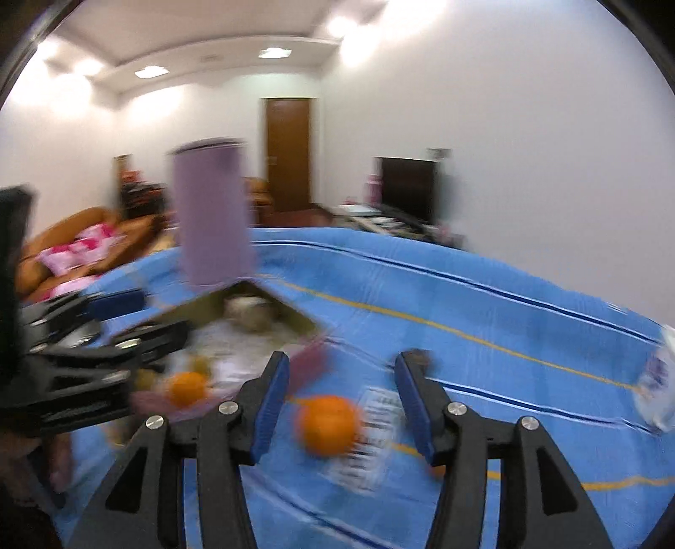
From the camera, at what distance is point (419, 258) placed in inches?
13.91

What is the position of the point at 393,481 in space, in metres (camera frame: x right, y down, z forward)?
(0.036, 0.130, 0.140)

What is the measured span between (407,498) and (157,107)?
497.0 cm

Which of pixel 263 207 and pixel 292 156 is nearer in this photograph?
pixel 263 207

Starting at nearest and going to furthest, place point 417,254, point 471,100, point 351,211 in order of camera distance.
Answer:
point 417,254
point 471,100
point 351,211

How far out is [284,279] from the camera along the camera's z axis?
401 millimetres

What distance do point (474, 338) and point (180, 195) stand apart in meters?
0.433

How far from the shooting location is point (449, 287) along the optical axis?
32.0cm

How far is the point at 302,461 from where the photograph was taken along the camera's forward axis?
0.506 feet

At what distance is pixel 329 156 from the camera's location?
11.462ft

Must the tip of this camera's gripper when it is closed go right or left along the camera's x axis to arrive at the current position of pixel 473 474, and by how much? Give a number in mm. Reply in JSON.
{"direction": "right", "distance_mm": 32}

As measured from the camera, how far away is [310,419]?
158 millimetres

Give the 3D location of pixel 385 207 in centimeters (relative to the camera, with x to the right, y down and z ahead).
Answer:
(38.6, -73.2, 215.9)

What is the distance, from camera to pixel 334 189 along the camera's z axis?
352.1 cm

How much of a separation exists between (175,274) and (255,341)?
263 mm

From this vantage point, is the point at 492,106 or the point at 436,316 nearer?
the point at 436,316

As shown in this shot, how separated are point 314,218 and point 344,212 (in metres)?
1.584

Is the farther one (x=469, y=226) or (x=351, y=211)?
(x=351, y=211)

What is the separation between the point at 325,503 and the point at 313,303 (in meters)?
0.250

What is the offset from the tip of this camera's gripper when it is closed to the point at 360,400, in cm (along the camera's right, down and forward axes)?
(1.5, 5.6, 7.7)

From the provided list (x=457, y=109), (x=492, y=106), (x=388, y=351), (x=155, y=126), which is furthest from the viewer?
(x=155, y=126)

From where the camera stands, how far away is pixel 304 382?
0.699ft

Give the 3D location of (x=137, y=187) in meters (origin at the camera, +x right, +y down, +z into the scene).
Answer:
(-2.996, -1.519, 2.697)

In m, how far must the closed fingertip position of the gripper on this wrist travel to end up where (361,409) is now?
0.092

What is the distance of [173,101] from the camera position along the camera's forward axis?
8.660 ft

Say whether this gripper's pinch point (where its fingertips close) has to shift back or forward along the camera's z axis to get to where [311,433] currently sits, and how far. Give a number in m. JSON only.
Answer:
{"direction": "forward", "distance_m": 0.023}

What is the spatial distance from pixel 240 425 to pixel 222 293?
0.248 metres
